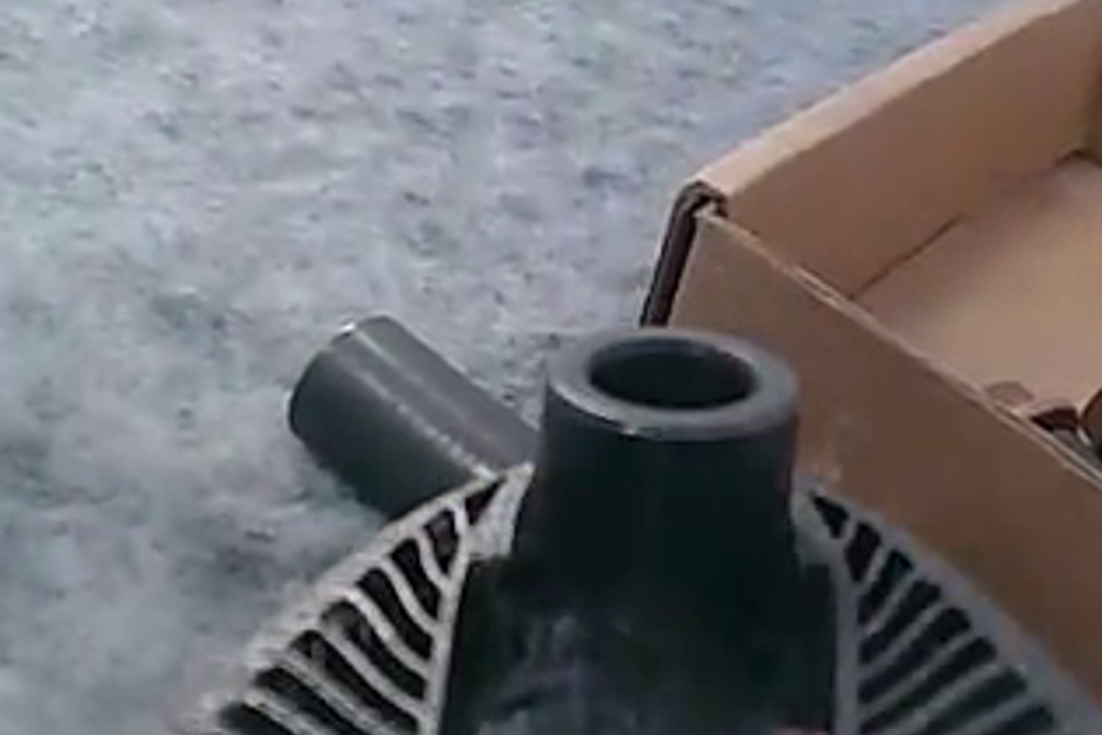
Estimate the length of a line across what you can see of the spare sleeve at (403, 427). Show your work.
Real span ≈ 1.8 cm
Edge pixels: (353, 491), (452, 368)
Apparent span = √((452 - 353)² + (491 - 368)²) = 158 px
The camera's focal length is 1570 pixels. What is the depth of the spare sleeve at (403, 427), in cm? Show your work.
Depth = focal length · real span / apparent span = 1570 · 1.8 / 158 = 17.9 cm
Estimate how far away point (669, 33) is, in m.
0.320
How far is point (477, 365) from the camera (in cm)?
21.5
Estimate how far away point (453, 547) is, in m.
0.114
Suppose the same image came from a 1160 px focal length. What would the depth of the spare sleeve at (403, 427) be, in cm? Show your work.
Depth = focal length · real span / apparent span = 1160 · 1.8 / 158 = 13.2 cm
